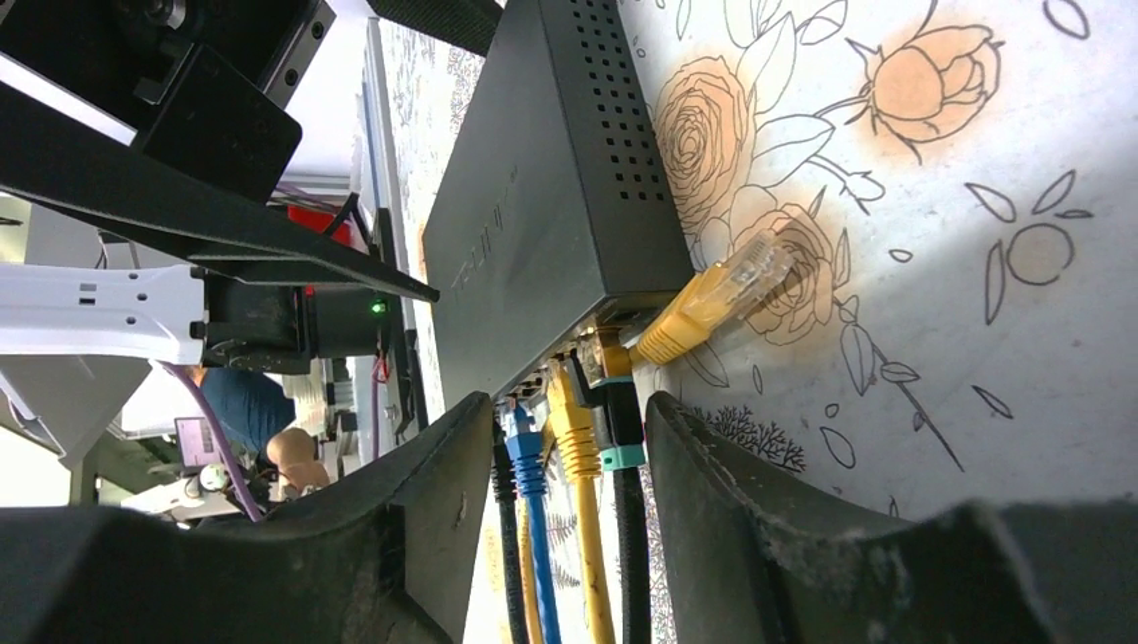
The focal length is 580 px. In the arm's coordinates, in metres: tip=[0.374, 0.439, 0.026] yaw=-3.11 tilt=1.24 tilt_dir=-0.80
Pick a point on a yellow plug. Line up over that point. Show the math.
Yellow plug: at (725, 291)
Going straight down, the gripper lands at: (580, 398)
Offset right in the image ≈ 0.046 m
Offset up in the image ≈ 0.029 m
Image right, in the arm's axes = (cos(yaw), sin(yaw)) = (cos(-3.11), sin(-3.11)) = (-1.000, -0.032)
Image up, in the arm's axes = (-sin(yaw), cos(yaw)) = (0.032, -1.000)
Move = offset right × image right + offset up × image up = 0.046 × (-1.000, -0.032) + 0.029 × (0.032, -1.000) = (-0.045, -0.030) m
New position = tip + move = (0.374, 0.439) + (-0.045, -0.030) = (0.329, 0.409) m
Length of the move = √((-0.045)² + (-0.030)²) = 0.054 m
Lined up before the move (within 0.02 m)? 0.054 ≥ 0.02, so no
